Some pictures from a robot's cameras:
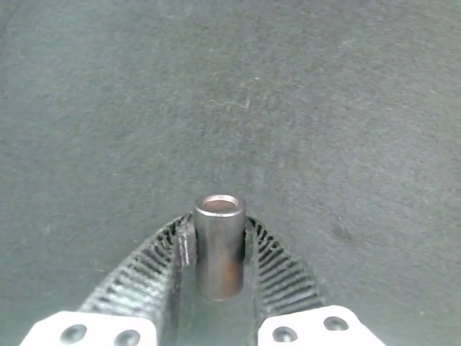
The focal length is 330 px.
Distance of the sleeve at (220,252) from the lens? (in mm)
120 millimetres.
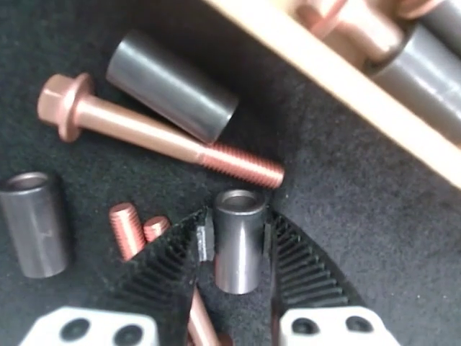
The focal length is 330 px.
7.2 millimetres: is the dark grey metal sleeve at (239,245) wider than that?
Yes.
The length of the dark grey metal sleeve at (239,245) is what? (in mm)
38 millimetres.
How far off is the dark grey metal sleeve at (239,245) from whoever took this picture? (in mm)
112 millimetres.
